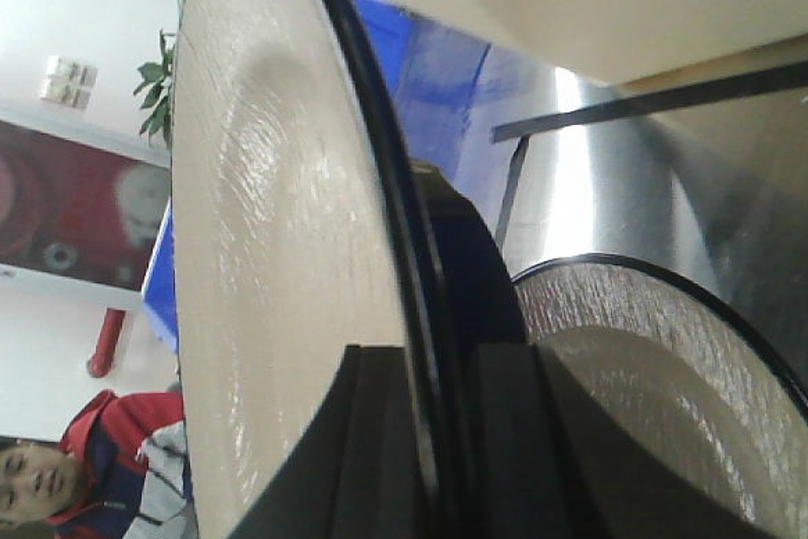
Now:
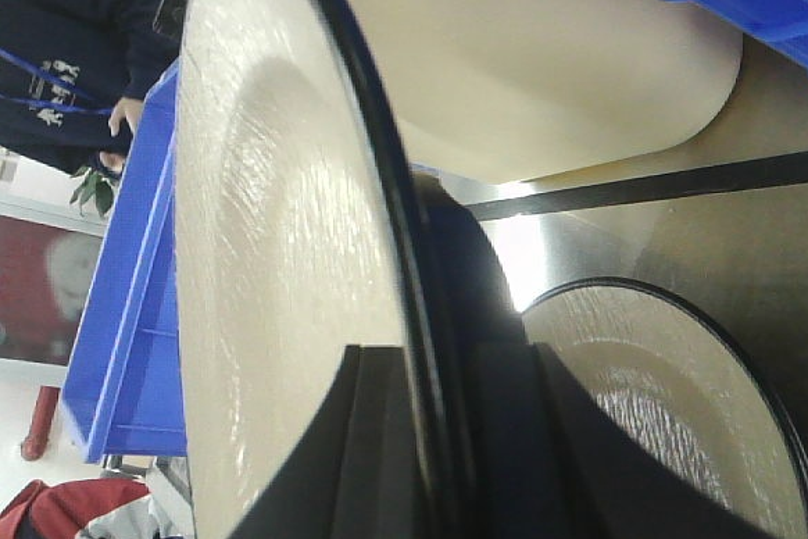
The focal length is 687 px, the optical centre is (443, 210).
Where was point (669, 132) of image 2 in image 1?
out of view
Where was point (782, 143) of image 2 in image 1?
out of view
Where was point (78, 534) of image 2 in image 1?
[145, 441]
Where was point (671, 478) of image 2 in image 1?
on the gripper
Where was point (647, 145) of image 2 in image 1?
[787, 27]
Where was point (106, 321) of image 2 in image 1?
hidden
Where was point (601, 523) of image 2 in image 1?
on the gripper
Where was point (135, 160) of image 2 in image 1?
hidden
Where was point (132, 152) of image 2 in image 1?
hidden
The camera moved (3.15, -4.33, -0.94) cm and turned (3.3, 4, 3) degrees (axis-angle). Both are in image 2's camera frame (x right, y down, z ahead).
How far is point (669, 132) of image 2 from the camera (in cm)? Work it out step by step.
Same point in image 1: out of view, so can't triangulate
Estimated depth: about 35.4 cm
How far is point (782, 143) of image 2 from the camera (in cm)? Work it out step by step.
Same point in image 1: out of view, so can't triangulate
Estimated depth: about 32.9 cm
